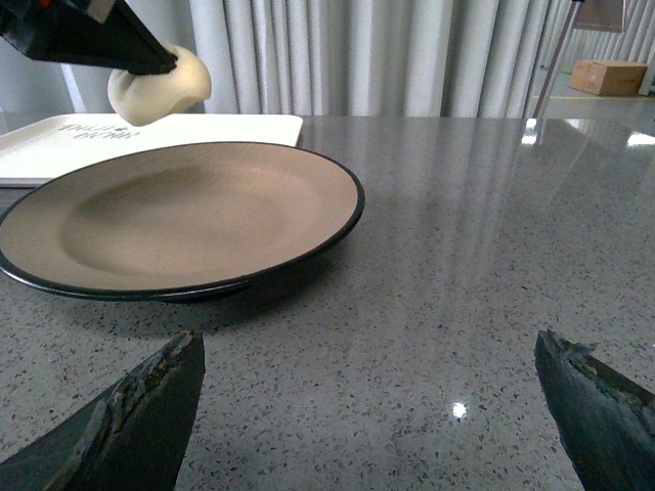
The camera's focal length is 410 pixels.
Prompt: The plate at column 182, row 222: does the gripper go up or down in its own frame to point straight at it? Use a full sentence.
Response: For pointing at the plate at column 182, row 222, the required vertical shift in the end effector's frame is down.

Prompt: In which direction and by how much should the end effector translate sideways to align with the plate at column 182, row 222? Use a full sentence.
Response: The sideways correction needed to align the end effector with the plate at column 182, row 222 is 11.5 cm left.

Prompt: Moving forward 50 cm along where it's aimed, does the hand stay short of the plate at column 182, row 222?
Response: No

